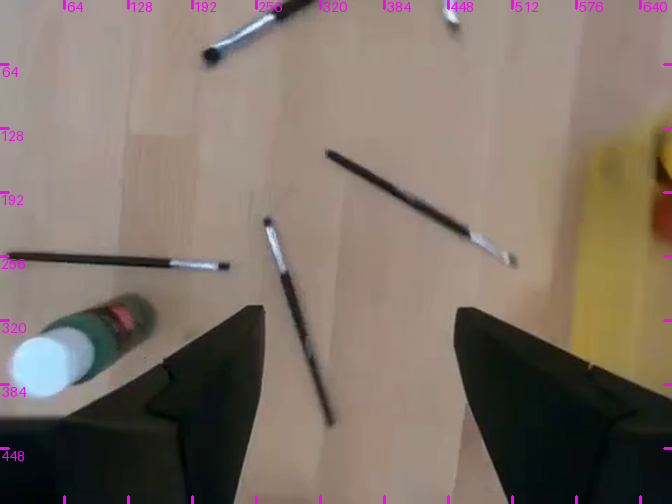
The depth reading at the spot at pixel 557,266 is 29.9 centimeters.
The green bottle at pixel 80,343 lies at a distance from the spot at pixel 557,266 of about 28.1 centimeters.
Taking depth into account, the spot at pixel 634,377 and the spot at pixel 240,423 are 31.5 centimeters apart.
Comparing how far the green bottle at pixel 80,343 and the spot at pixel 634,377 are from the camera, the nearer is the green bottle at pixel 80,343.
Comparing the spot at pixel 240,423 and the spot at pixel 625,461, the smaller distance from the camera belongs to the spot at pixel 625,461.
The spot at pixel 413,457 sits 30.4 centimeters from the camera.
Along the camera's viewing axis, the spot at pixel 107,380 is 29.2 centimeters out.
